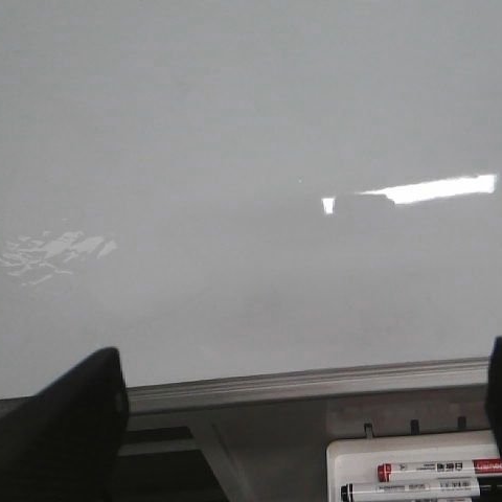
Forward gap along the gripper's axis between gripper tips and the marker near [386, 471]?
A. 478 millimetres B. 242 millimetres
B.

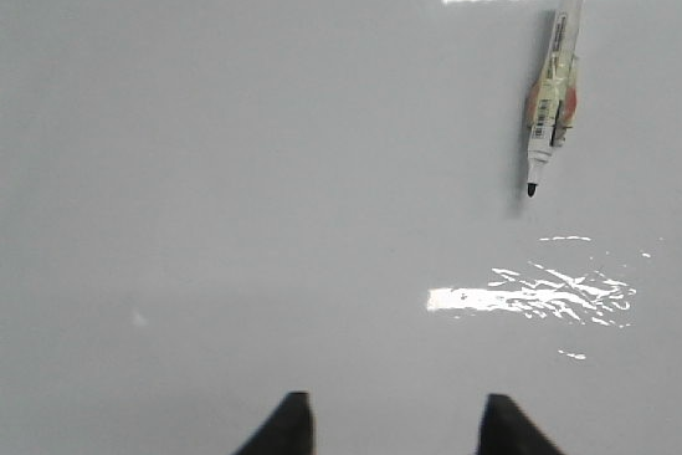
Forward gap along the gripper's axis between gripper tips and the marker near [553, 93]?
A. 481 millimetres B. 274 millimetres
B.

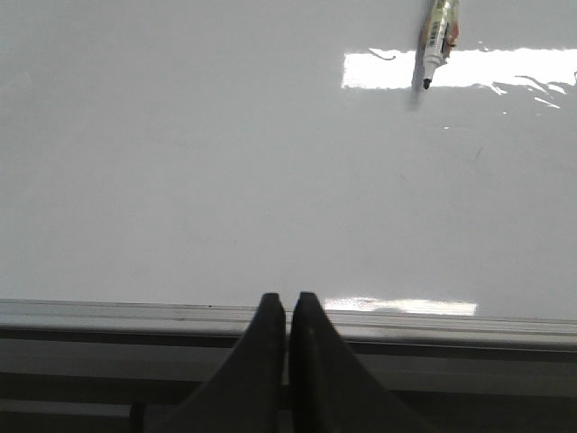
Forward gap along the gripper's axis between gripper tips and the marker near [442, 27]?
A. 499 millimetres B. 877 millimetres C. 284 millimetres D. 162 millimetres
C.

